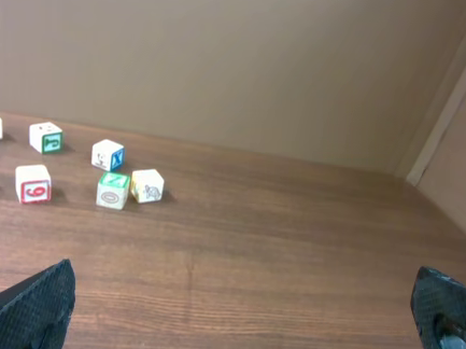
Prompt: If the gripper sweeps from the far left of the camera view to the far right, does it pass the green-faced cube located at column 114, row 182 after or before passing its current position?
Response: Before.

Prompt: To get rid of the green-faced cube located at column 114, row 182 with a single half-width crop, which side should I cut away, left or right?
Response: Left.

